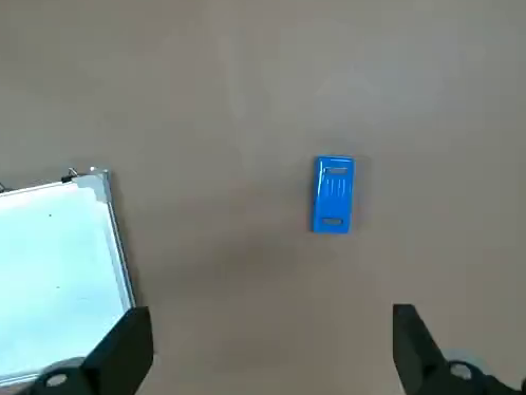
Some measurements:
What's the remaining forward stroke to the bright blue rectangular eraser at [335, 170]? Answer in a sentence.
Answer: Projected onto the approach axis, the distance from the fingertips to the bright blue rectangular eraser at [335, 170] comes to 16.3 inches.
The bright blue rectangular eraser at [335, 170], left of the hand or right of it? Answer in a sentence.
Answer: Horizontally, the bright blue rectangular eraser at [335, 170] is offset from the gripper to the right.
